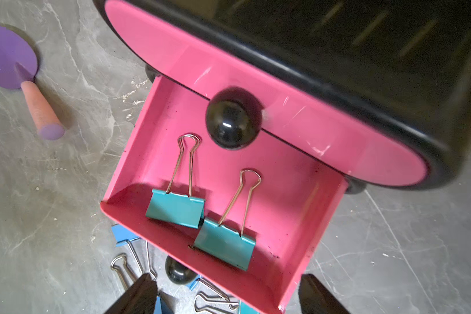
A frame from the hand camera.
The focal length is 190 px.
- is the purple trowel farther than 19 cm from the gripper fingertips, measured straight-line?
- Yes.
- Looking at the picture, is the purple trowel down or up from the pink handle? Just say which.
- Up.
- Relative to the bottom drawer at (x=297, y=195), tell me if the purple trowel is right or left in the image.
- Left.
